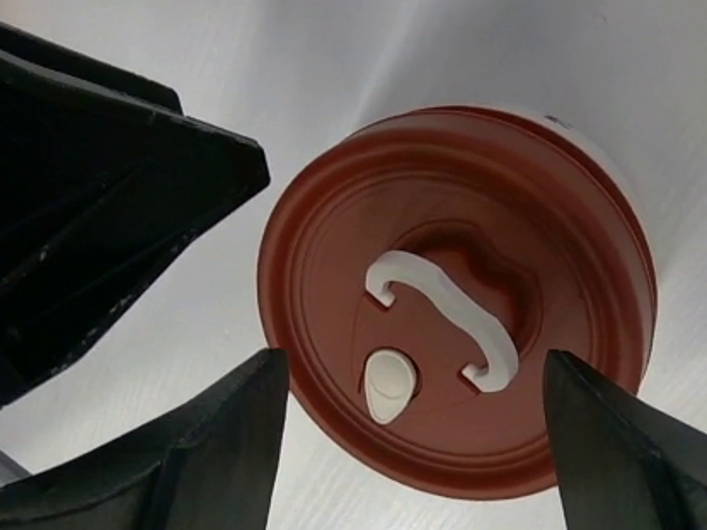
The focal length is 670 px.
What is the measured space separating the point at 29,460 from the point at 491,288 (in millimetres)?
328

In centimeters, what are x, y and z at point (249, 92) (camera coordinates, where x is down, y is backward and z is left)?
(-6.6, -26.3, 3.9)

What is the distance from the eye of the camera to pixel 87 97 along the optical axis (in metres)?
0.130

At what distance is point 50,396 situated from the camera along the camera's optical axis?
367 mm

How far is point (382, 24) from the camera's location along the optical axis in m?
0.233

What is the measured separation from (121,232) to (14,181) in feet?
0.088

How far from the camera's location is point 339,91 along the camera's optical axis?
0.247 meters

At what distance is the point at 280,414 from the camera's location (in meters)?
0.143

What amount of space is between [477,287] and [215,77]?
151 millimetres

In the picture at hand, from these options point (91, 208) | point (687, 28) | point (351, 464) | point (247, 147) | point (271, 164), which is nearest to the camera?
point (91, 208)

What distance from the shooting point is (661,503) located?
2.90 inches

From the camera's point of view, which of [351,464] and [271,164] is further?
[351,464]

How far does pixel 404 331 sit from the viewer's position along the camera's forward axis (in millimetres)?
188

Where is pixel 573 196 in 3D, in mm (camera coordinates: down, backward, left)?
(-16, -153, -52)

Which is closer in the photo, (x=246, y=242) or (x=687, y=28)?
(x=687, y=28)

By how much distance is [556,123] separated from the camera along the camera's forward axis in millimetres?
198

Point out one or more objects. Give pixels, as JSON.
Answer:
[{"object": "lid", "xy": [457, 346]}]
